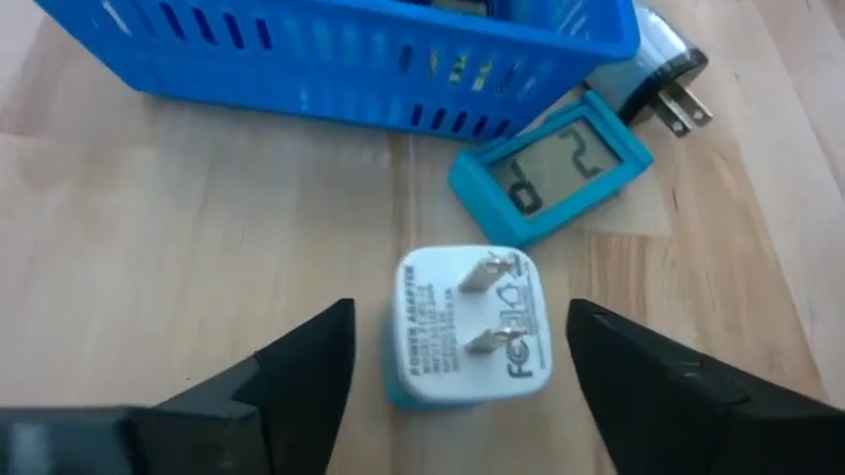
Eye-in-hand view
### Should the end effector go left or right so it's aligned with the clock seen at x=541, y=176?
right

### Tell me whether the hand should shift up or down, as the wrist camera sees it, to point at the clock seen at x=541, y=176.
up

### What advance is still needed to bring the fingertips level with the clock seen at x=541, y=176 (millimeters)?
42 mm

